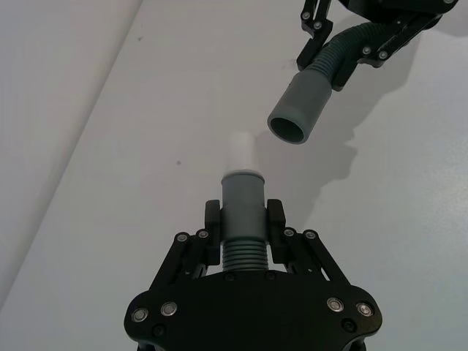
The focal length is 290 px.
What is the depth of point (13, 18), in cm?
33.7
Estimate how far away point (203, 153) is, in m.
0.319
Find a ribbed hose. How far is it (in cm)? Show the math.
Position in the image: (243, 255)
Edge pixels: (222, 255), (266, 254)
Size in pixels = √((266 − 222)² + (255 − 254)²) = 44 px
True size ≈ 2.3 cm
Distance = focal length × true size / size in pixels = 290 × 2.3 / 44 = 15.2 cm
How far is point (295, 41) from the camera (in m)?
0.379
